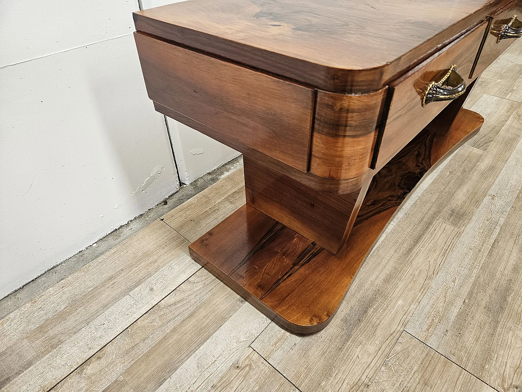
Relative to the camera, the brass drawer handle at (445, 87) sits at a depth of 88.5cm.
